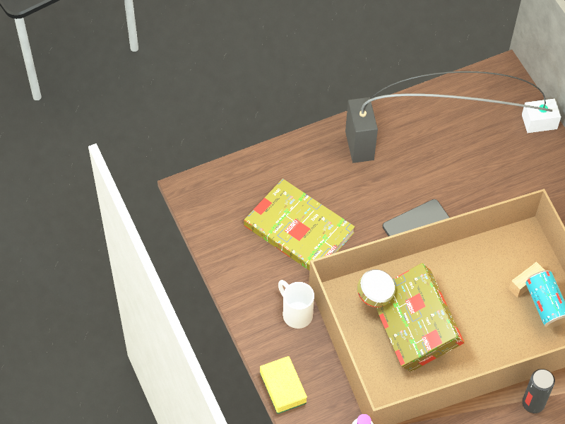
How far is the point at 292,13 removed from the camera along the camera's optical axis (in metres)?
4.96

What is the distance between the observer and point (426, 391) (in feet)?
10.21

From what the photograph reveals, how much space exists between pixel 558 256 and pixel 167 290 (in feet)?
4.68

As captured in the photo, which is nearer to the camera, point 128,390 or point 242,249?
point 242,249

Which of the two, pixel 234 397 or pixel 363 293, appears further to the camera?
pixel 234 397

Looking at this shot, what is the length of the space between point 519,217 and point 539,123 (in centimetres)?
28.0

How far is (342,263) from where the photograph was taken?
3338mm

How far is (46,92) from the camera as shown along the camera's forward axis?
4.78 metres

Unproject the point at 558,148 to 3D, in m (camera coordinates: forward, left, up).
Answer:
(3.595, -0.703, 0.161)

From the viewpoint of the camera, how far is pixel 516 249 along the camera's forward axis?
11.272ft

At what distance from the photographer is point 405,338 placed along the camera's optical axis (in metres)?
3.23

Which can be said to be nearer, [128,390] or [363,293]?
[363,293]

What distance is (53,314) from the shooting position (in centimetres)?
433.9

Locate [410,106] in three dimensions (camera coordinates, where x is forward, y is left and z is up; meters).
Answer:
(3.658, -0.332, 0.274)

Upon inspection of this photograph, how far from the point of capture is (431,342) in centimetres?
320.2

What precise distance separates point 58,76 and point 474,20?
4.794 feet

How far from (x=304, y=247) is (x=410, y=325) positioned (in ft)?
1.11
